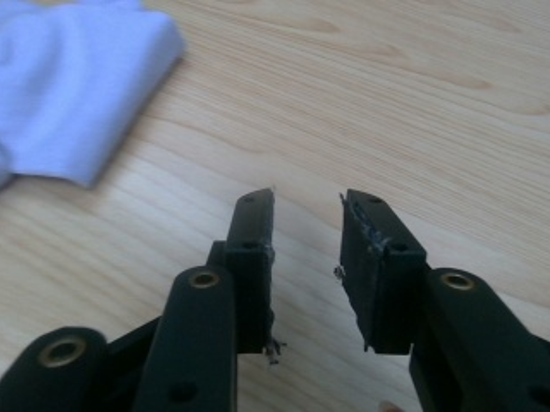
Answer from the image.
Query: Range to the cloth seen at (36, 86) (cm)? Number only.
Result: 13.8
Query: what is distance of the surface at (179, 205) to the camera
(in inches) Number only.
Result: 5.6
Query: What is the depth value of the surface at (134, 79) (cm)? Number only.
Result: 14.3
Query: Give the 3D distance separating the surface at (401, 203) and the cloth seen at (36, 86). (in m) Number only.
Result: 0.148
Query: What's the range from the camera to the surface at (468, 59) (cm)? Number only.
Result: 20.1
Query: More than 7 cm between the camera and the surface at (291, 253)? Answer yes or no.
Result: Yes.
